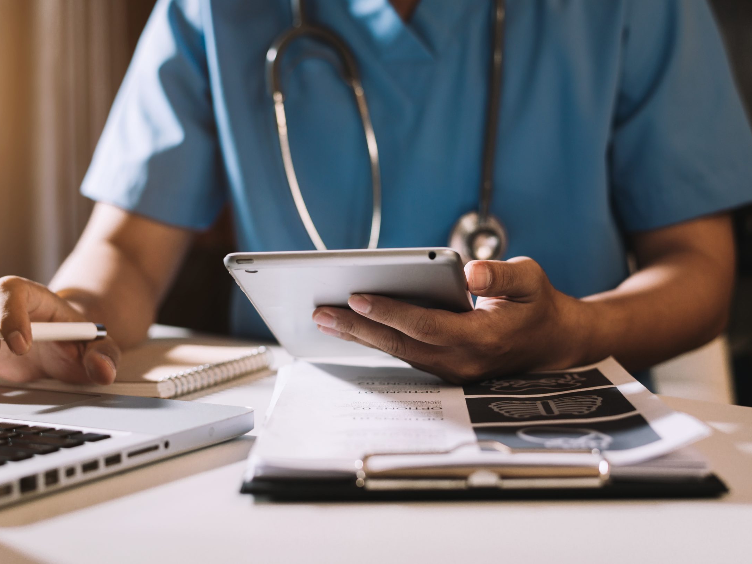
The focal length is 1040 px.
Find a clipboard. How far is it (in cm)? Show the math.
Pixel: (479, 480)
Edge pixels: (244, 480), (721, 480)
Span in the image = 721 - 244 = 477 px
Real span ≈ 21.2 cm
Distance from the camera = focal length · real span / span in the image = 1040 · 21.2 / 477 = 46.2 cm
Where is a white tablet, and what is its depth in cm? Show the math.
Pixel: (337, 283)
Edge pixels: (248, 296), (465, 278)
Span in the image = √((465 - 248)² + (296 - 278)²) = 218 px
Real span ≈ 11.8 cm
Distance from the camera = focal length · real span / span in the image = 1040 · 11.8 / 218 = 56.3 cm
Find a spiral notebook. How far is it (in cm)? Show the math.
Pixel: (174, 368)
Edge pixels: (3, 381), (270, 355)
Span in the image = √((270 - 3)² + (381 - 355)²) = 268 px
Real span ≈ 18.6 cm
Distance from the camera = focal length · real span / span in the image = 1040 · 18.6 / 268 = 72.2 cm
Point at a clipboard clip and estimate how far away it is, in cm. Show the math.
Pixel: (481, 470)
Edge pixels: (355, 472), (609, 467)
Span in the image = √((609 - 355)² + (472 - 467)²) = 254 px
Real span ≈ 11.3 cm
Distance from the camera = focal length · real span / span in the image = 1040 · 11.3 / 254 = 46.3 cm
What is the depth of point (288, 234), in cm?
95.7
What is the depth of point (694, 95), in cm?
91.7
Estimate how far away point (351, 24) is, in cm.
95.8
